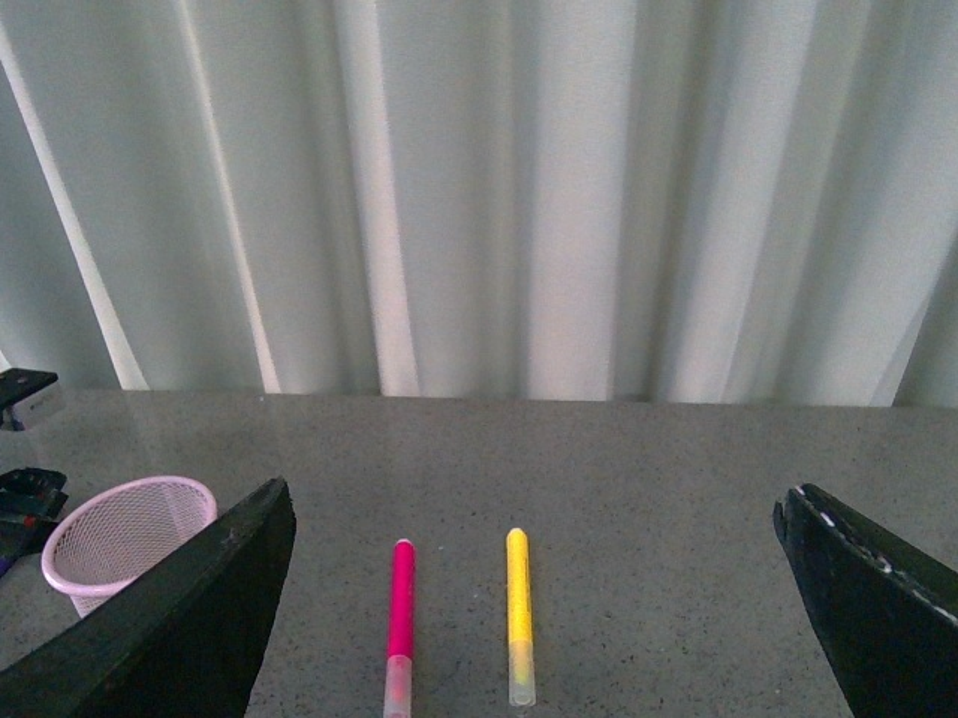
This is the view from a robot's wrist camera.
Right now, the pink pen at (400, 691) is 308 mm from the gripper tips.
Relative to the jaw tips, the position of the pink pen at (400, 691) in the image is lower.
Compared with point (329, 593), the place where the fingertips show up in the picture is higher.
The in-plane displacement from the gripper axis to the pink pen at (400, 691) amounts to 55 mm to the left and 273 mm down.
